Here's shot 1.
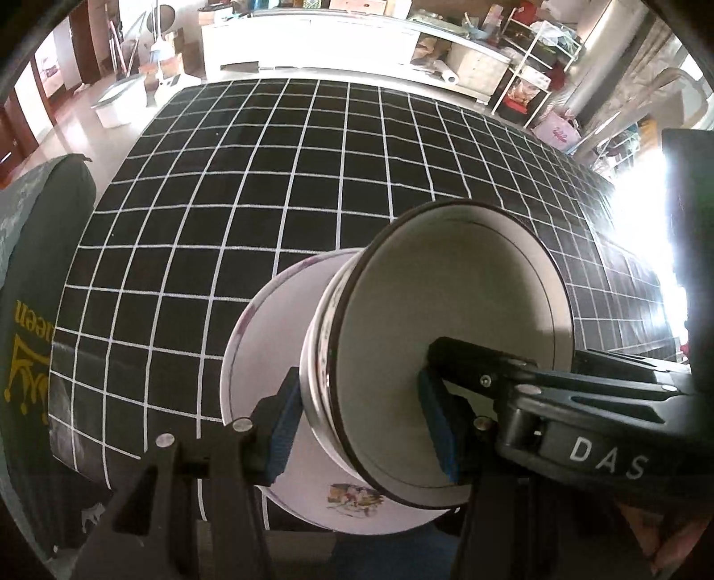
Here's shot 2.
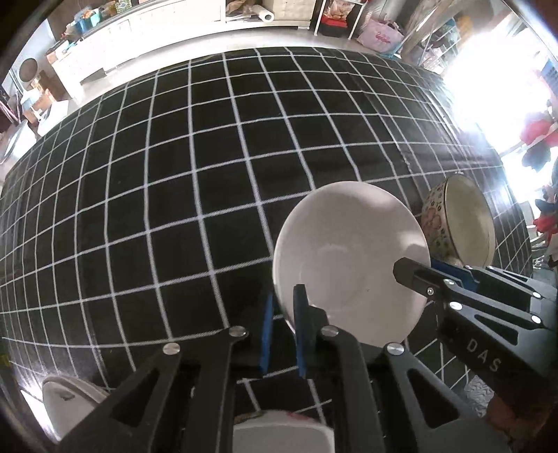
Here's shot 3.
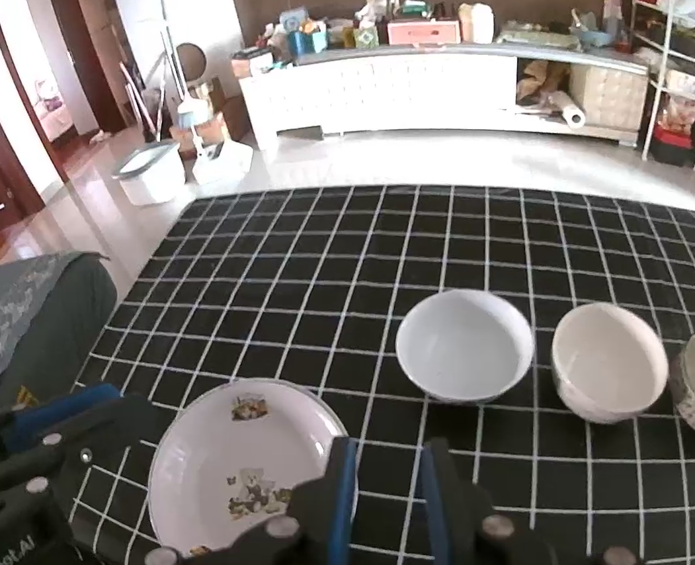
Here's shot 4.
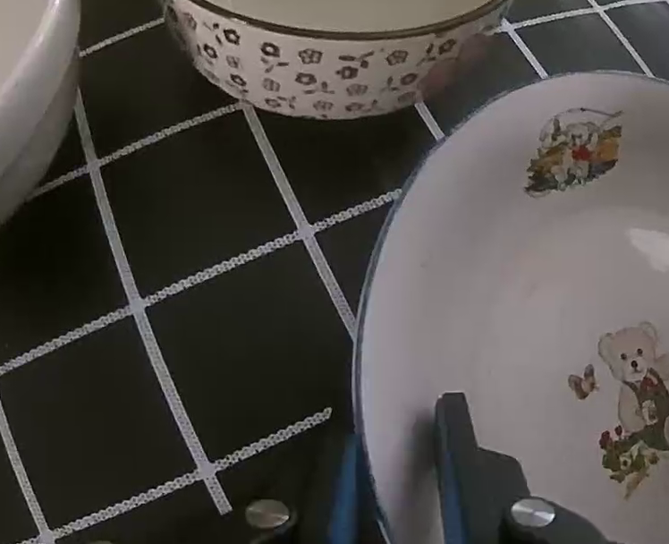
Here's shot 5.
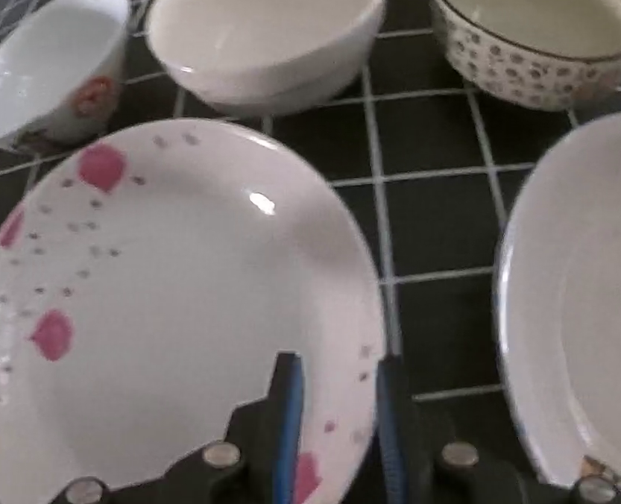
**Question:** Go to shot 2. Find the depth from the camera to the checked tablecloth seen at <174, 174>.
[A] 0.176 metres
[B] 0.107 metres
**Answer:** A

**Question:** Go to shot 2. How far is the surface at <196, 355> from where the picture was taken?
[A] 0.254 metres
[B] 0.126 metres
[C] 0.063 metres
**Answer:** C

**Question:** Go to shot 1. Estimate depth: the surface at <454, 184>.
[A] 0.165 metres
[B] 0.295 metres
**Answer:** B

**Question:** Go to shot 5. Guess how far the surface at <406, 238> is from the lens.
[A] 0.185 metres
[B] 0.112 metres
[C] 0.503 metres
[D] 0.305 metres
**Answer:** A

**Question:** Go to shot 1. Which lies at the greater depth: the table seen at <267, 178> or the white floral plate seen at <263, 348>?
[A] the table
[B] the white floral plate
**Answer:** A

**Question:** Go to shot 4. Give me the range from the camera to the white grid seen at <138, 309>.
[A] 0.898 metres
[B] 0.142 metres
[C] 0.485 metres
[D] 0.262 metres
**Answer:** B

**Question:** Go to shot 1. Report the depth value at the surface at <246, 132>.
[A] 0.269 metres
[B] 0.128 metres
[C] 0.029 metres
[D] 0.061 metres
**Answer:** A

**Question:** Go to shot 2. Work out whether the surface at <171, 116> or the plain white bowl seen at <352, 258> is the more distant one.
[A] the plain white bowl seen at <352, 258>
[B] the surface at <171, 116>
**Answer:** B

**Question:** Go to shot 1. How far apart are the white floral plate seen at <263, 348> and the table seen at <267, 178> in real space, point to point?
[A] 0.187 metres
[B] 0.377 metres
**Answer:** A

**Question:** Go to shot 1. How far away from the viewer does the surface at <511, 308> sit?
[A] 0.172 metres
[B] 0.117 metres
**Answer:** B

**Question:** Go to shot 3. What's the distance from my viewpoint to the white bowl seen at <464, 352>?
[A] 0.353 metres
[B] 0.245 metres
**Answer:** A

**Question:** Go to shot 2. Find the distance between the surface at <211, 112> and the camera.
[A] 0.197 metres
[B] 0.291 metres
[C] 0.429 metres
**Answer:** A

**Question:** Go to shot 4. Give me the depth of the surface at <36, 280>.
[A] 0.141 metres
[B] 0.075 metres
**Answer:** A

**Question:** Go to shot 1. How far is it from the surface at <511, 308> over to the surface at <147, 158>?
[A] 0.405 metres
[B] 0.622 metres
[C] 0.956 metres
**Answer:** A

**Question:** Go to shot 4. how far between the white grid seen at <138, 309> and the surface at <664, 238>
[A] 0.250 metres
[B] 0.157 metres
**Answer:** B

